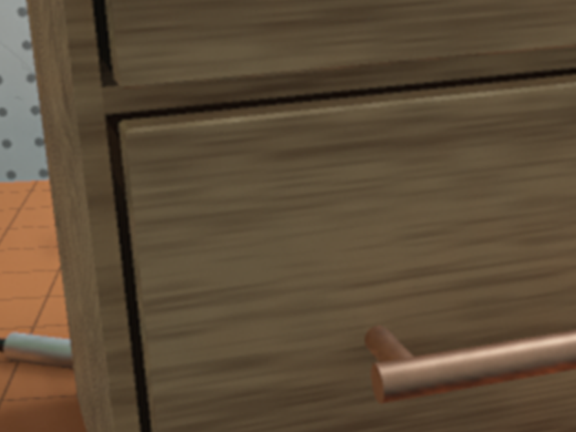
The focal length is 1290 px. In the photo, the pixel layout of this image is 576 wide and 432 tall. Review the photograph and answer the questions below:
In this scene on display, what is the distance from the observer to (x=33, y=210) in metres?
0.801

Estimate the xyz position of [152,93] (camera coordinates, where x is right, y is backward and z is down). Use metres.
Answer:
(-0.035, -0.345, -0.032)

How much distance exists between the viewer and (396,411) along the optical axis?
1.233 feet

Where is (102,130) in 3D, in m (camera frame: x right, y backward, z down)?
(-0.048, -0.344, -0.022)

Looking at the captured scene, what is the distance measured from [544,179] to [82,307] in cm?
15.5

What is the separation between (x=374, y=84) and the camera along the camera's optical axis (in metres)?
0.360

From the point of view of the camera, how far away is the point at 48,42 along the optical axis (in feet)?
1.326

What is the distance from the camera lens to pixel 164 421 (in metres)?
0.358

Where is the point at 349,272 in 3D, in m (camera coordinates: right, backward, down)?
(0.017, -0.360, 0.016)

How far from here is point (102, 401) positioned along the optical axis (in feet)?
1.293

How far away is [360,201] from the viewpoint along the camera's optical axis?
13.98 inches

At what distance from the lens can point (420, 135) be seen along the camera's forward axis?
0.355 m

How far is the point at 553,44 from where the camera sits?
1.173ft
